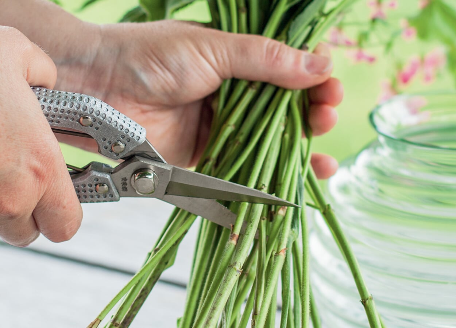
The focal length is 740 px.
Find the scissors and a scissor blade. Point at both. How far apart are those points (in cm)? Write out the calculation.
Scissors: pixel (137, 161), depth ≈ 37.5 cm
Scissor blade: pixel (217, 188), depth ≈ 37.4 cm
Offset across the image ≈ 4.3 cm
Depth offset = 37.5 − 37.4 = 0.1 cm
Straight-line distance = √(offset across the image² + depth offset²) = √(4.3² + 0.1²) = 4.3 cm
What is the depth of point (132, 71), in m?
0.474
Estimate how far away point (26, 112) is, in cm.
33.2
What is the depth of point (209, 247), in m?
0.407
